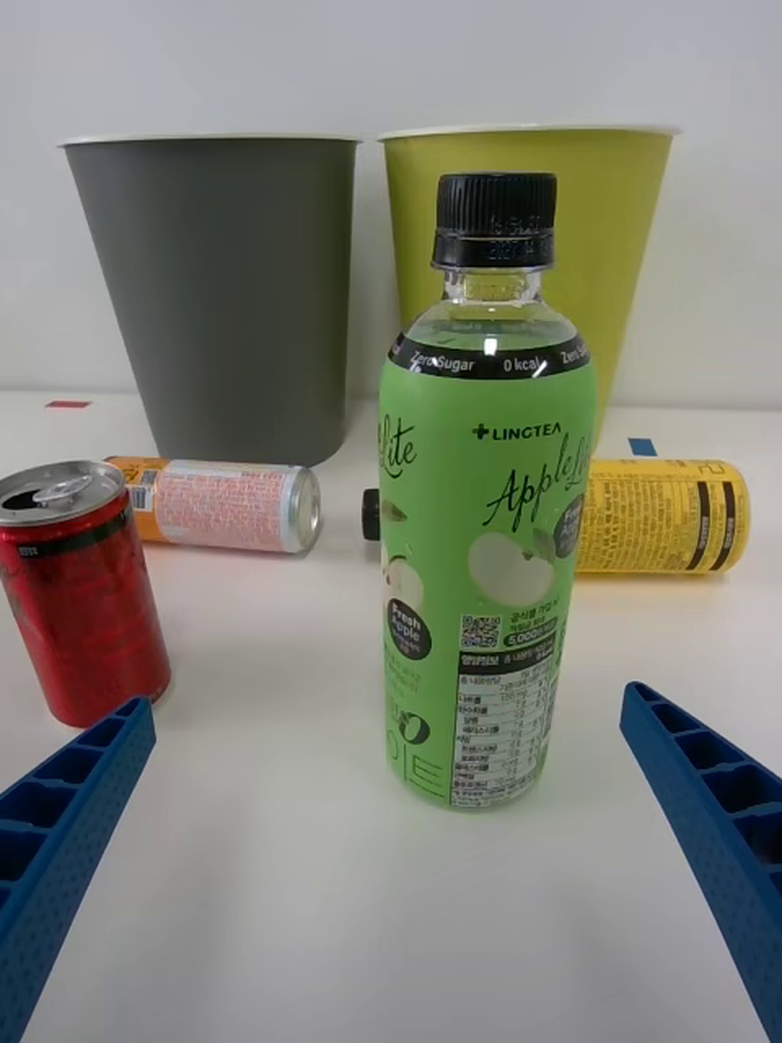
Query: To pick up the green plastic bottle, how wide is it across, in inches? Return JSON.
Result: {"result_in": 2.3}
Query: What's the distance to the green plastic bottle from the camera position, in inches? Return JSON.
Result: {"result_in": 6.3}
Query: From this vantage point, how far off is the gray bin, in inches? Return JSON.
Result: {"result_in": 16.1}
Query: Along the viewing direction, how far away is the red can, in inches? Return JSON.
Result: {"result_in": 9.0}
